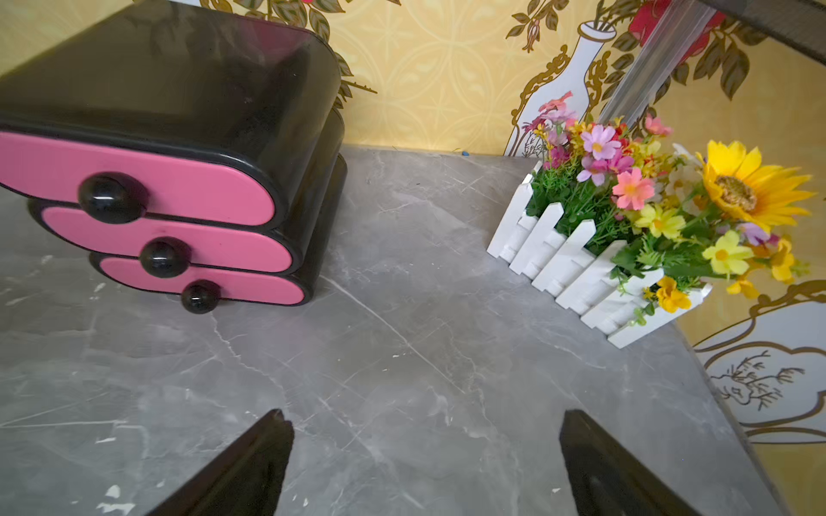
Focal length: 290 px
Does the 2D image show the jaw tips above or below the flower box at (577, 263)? Below
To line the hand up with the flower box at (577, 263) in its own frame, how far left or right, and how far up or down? 17.7 centimeters to the right, 6.5 centimeters down
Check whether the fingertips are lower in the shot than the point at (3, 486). No
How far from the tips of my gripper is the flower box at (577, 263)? About 30.2 centimeters
